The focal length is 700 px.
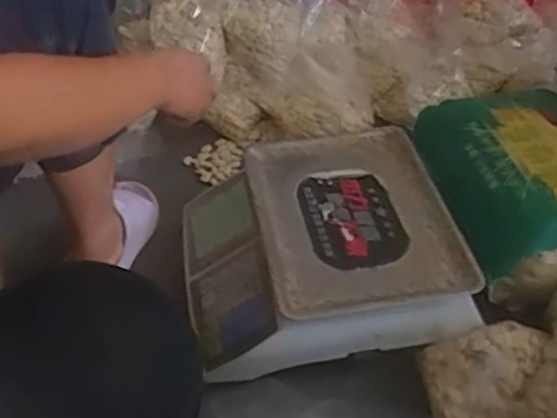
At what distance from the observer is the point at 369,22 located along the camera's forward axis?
1.258 m

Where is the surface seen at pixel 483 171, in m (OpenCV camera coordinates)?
(0.287, -0.052, 0.983)

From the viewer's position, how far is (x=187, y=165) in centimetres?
119.2

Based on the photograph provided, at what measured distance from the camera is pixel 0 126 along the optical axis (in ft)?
1.781

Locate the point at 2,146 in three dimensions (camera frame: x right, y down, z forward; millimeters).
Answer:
(-218, -49, 558)

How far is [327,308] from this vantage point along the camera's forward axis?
0.792 m

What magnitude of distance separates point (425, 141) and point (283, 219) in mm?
317

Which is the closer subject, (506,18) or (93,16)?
(93,16)

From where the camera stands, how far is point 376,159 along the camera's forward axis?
3.361ft

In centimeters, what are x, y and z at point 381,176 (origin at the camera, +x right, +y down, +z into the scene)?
(14.2, -4.5, 97.2)

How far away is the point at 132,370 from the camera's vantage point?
0.406 meters

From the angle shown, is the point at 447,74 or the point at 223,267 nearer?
the point at 223,267

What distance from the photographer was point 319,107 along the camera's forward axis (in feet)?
3.878

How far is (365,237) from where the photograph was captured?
0.890 m

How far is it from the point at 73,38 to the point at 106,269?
359 mm

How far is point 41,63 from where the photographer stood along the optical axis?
1.892 feet

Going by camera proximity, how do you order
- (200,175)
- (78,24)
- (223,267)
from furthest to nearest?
(200,175) > (223,267) > (78,24)

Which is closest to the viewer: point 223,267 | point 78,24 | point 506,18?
point 78,24

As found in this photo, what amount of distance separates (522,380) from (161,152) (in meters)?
0.705

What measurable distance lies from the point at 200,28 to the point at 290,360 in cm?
58.2

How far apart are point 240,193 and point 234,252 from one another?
0.359 feet

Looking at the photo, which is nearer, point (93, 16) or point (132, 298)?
point (132, 298)

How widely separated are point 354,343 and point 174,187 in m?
0.481
